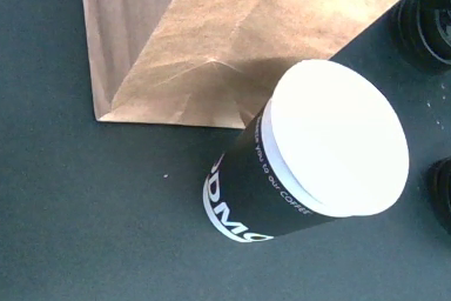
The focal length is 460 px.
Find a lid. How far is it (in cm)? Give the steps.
Location: (337, 132)
Opposite edges: (297, 65), (383, 209)
Apparent span = √((383 − 297)² + (209 − 65)²) = 168 px
True span ≈ 8.7 cm
Distance from the camera = focal length × true span / apparent span = 460 × 8.7 / 168 = 23.8 cm
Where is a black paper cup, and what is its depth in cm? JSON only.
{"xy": [322, 155], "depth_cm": 23.0}
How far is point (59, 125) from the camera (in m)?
0.29
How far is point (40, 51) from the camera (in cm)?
30.7
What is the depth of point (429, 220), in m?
0.41
